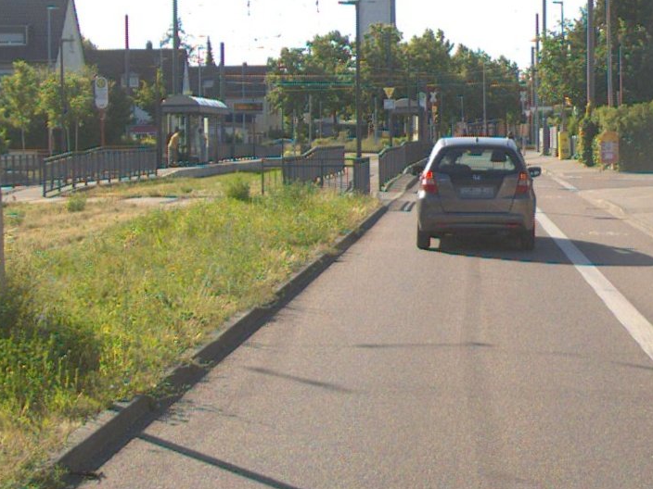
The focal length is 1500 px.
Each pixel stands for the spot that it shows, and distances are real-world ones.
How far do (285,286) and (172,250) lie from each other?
279 cm

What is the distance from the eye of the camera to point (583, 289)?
15417 mm

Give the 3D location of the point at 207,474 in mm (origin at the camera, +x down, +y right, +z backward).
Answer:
(1001, -534, -7047)

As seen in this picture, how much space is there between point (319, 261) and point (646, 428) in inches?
389

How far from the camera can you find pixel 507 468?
7.12 metres

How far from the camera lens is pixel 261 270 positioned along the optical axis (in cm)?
1502

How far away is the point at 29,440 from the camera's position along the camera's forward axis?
23.7 ft

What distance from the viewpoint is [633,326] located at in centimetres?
1238

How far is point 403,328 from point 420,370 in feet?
7.12

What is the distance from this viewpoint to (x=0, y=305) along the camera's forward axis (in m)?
9.45

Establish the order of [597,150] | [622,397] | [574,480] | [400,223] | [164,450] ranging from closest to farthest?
[574,480] → [164,450] → [622,397] → [400,223] → [597,150]

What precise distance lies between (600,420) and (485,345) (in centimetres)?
318

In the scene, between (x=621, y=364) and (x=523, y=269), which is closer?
(x=621, y=364)

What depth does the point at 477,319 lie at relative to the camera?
42.4ft

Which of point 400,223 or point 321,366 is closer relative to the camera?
point 321,366

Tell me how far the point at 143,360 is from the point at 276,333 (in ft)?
8.40

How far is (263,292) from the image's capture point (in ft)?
45.2

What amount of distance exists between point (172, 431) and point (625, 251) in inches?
523

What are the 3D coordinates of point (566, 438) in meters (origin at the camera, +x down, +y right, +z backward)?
(0.96, 1.25, -7.78)

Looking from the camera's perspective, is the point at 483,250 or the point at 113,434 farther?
the point at 483,250

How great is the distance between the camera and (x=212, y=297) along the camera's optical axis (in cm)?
1281

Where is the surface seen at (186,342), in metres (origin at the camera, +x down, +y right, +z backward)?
(0.62, -0.93, -10.34)

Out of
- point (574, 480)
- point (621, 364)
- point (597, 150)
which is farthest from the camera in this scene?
point (597, 150)
